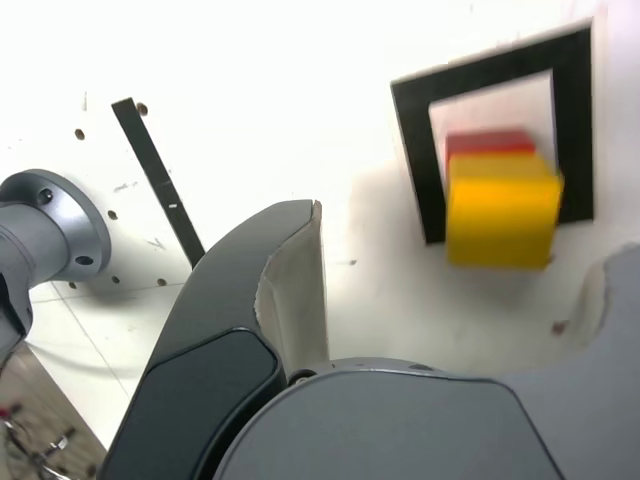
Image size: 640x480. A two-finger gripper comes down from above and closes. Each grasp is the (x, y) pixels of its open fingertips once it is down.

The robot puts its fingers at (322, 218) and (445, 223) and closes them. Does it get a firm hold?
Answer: No

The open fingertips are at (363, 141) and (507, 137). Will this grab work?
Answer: No

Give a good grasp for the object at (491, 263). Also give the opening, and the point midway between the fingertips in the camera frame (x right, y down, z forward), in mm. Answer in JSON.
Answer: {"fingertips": [[421, 198], [567, 198]], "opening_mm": 64, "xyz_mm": [82, -20, 183]}

